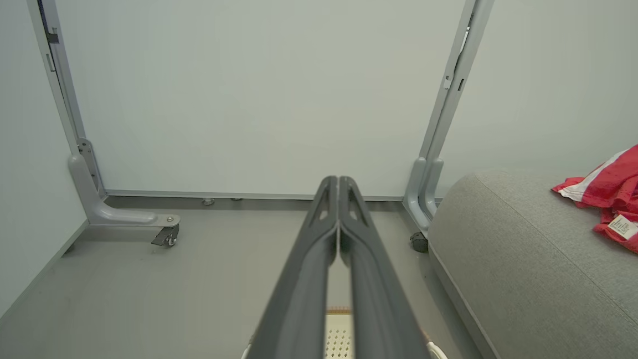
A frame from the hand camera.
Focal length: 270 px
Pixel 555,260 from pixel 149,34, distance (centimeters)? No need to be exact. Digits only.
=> 90
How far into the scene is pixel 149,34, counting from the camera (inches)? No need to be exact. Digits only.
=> 24
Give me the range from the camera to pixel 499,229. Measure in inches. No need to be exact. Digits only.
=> 19
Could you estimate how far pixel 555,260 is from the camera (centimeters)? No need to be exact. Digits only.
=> 40
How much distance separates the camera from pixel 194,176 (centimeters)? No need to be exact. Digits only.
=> 80
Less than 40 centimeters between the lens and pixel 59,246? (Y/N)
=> N
